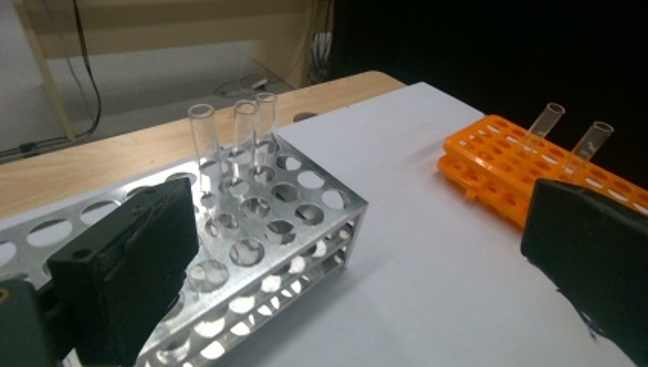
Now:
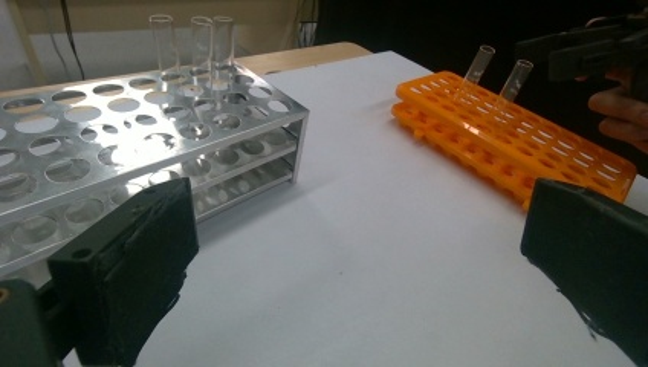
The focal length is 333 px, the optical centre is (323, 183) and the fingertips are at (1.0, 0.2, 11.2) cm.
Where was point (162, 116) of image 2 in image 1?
[209, 232]
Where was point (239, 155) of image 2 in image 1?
[292, 261]
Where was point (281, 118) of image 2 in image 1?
[340, 219]
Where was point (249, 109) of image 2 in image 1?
[302, 208]
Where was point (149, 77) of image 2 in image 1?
[188, 170]
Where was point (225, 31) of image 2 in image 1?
[268, 109]
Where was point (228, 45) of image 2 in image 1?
[270, 120]
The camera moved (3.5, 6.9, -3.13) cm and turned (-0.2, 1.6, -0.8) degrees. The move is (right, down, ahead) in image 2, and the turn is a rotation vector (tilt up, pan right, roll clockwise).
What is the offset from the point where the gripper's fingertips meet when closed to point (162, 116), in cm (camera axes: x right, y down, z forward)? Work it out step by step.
Match in image 1: (209, 232)
Lens distortion: small
Corrected for the turn = (209, 232) rotated by (0.2, -1.6, 0.8) degrees = (198, 230)
Parallax in y = 230 − 116 = 114 px
Pixels from centre = 230 − 183 = 47 px
Depth = (focal length × move down − pixels from centre × move ahead) ÷ parallax = (333 × 6.9 − 47 × (-3.13)) ÷ 114 = (2297.7 − (-147.11)) ÷ 114 = 2444.81 ÷ 114 = 21.4 cm
Right of the camera = (x − centre x) × depth ÷ focal length = (162 − 323) × 21.4 ÷ 333 = -10.3 cm
Down from the camera = (y − centre y) × depth ÷ focal length = (116 − 183) × 21.4 ÷ 333 = -4.3 cm
From the fingertips = (right, down, depth) − fingertips = (-10.3, -4.3, 21.4) − (1.0, 0.2, 11.2) = (-11.3, -4.5, 10.2) cm
Between the fingers? no
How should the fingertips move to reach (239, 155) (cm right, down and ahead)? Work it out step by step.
Match in image 1: (292, 261)
Lens distortion: small
Corrected for the turn = (292, 261) rotated by (0.2, -1.6, 0.8) degrees = (282, 260)
Parallax in y = 260 − 155 = 105 px
Pixels from centre = 260 − 183 = 77 px
Depth = (focal length × move down − pixels from centre × move ahead) ÷ parallax = (333 × 6.9 − 77 × (-3.13)) ÷ 105 = (2297.7 − (-241.01)) ÷ 105 = 2538.71 ÷ 105 = 24.2 cm
Right of the camera = (x − centre x) × depth ÷ focal length = (239 − 323) × 24.2 ÷ 333 = -6.1 cm
Down from the camera = (y − centre y) × depth ÷ focal length = (155 − 183) × 24.2 ÷ 333 = -2.0 cm
From the fingertips = (right, down, depth) − fingertips = (-6.1, -2.0, 24.2) − (1.0, 0.2, 11.2) = (-7.1, -2.2, 13.0) cm
Between the fingers? no
